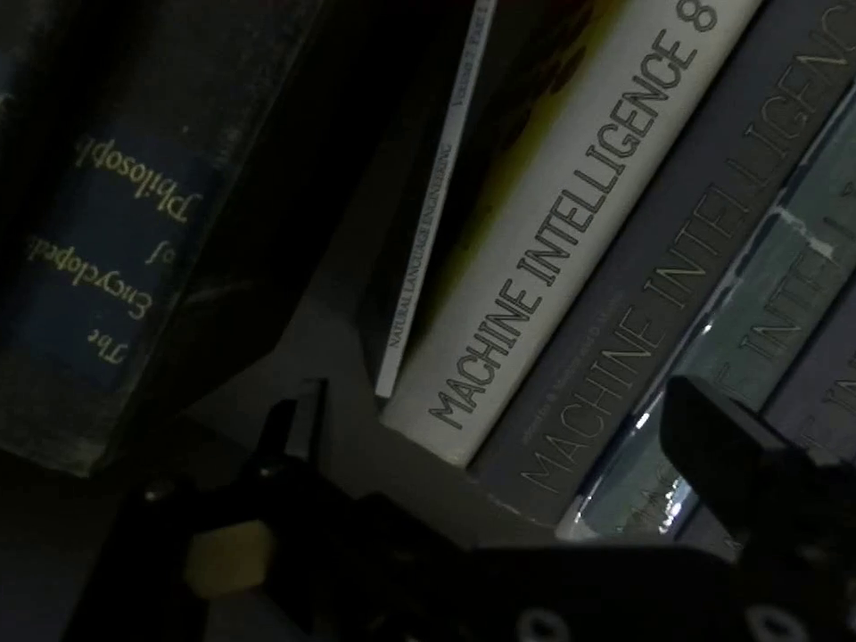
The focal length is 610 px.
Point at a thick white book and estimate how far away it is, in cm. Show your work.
Position in the image: (560, 232)
Edge pixels: (498, 165), (612, 237)
Span in the image = sqrt((612 - 498)^2 + (237 - 165)^2) = 135 px
Actual span ≈ 5.4 cm
Depth = focal length * actual span / span in the image = 610 * 5.4 / 135 = 24.4 cm
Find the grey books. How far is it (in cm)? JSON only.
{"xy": [694, 251], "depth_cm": 22.0}
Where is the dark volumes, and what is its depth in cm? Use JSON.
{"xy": [119, 223], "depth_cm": 15.2}
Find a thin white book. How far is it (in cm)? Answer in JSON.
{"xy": [433, 206], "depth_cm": 20.4}
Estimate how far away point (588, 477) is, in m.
0.23
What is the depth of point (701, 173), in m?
0.22
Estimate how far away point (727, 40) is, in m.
0.22
